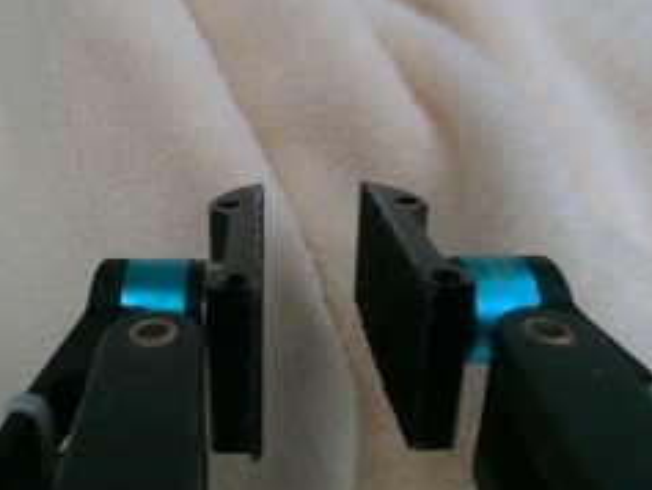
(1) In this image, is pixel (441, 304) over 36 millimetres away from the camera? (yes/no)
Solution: yes
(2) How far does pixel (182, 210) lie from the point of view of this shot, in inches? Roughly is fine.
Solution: I'd say 6 inches.
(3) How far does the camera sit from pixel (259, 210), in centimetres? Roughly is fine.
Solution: The camera is 10 centimetres from pixel (259, 210).
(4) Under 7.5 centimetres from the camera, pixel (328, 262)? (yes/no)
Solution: no
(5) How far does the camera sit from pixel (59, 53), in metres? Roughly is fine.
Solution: Close to 0.16 metres.
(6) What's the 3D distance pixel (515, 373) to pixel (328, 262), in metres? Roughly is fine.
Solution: 0.07 metres or so.
